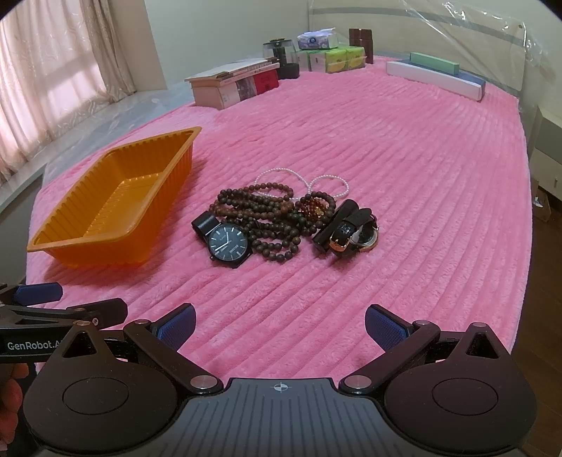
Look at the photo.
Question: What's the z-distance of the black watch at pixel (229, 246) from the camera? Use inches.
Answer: It's about 10.6 in away.

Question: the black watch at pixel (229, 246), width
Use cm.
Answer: It measures about 3.9 cm.

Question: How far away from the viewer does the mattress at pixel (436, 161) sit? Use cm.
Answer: Close to 36.5 cm.

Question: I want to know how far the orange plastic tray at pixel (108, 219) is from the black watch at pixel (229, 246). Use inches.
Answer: It comes to 9.4 in.

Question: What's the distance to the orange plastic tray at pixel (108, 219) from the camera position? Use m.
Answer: 0.352 m or so.

